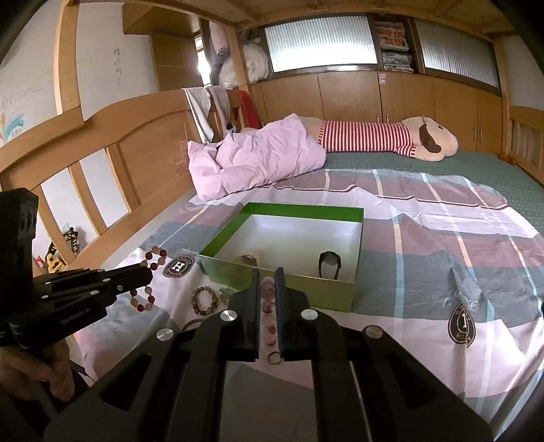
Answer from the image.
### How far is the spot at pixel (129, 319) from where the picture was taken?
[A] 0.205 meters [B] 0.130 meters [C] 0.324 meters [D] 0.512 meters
[C]

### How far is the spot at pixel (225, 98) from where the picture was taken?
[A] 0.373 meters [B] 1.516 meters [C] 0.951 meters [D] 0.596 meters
[C]

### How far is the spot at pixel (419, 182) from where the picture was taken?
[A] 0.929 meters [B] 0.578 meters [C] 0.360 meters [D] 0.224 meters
[B]

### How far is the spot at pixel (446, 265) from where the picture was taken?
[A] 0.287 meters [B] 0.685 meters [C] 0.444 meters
[A]

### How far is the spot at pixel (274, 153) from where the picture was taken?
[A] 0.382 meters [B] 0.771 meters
[B]

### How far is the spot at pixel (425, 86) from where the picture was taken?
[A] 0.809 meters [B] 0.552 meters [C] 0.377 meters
[A]

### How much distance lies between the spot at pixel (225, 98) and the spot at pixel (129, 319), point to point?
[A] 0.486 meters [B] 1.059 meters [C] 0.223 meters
[B]

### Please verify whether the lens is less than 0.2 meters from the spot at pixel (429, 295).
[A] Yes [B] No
[B]

